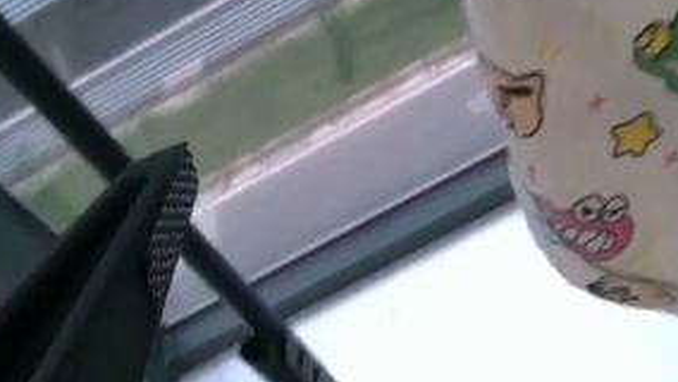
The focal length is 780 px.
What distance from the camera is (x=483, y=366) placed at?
132.3cm

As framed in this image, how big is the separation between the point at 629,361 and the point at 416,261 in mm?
483

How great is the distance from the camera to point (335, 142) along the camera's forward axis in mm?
1428

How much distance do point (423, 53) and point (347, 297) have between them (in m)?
0.524

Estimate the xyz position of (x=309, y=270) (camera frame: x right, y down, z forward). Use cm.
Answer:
(-5.8, 16.3, 159.4)

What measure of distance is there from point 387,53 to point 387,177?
269 millimetres

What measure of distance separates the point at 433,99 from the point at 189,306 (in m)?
0.650

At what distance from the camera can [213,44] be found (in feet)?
4.167

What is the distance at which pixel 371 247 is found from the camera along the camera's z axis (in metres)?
1.563

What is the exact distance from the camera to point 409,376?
1387 mm

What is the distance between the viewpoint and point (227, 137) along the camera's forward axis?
138.0 centimetres

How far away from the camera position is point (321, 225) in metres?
1.550

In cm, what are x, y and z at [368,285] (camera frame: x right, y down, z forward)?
(6.2, 19.1, 157.3)

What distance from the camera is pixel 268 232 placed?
1.531 meters

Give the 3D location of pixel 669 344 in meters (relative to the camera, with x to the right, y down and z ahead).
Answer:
(0.525, 0.246, 1.184)

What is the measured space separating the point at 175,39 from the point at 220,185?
0.297 metres

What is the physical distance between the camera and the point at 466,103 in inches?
56.48

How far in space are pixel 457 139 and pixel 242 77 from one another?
16.97 inches
